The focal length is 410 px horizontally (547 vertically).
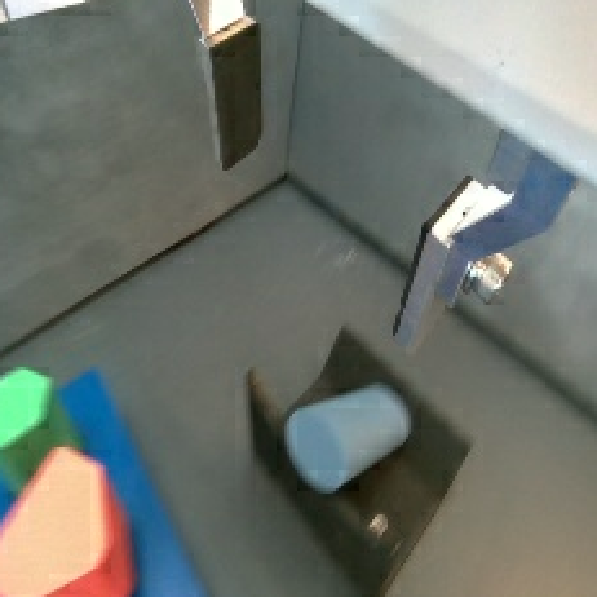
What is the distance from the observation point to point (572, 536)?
0.937 feet

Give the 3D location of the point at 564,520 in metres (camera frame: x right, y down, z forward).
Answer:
(0.192, 0.121, 0.292)

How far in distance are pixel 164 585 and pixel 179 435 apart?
0.12 metres

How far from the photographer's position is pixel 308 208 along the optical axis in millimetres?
502

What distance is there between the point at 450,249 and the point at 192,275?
36.1 centimetres

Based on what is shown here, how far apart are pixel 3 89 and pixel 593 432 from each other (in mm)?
566

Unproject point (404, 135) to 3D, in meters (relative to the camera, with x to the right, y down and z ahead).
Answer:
(0.118, -0.136, 0.453)

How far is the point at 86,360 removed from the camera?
0.36 meters

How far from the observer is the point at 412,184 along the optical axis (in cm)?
44.0

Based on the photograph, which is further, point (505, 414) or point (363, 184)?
point (363, 184)

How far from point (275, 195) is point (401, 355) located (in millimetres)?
233

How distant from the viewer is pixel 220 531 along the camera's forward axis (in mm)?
281

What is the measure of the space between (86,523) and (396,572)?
0.19m

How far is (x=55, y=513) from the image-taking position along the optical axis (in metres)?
0.18

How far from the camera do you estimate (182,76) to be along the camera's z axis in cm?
45.9

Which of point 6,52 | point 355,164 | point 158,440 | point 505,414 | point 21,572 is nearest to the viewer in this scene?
point 21,572

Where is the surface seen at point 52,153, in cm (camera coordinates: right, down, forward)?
(-23.9, -10.6, 38.6)

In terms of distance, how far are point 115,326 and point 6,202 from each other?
5.04 inches

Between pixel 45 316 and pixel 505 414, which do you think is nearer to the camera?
pixel 505 414

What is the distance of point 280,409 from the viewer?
1.111ft

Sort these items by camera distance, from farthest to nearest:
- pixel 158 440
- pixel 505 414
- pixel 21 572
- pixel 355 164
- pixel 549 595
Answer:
pixel 355 164, pixel 505 414, pixel 158 440, pixel 549 595, pixel 21 572

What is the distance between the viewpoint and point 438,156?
1.415 ft
